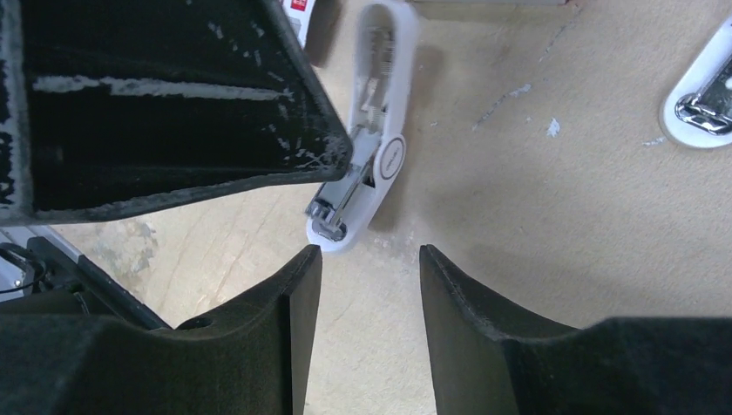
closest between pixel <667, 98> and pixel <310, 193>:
Pixel <667, 98>
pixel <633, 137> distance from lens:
14.7 cm
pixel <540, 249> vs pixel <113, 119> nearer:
Pixel <113, 119>
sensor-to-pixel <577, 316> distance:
16.3 cm
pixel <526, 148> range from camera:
16.6 cm
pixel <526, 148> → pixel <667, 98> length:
5.3 cm
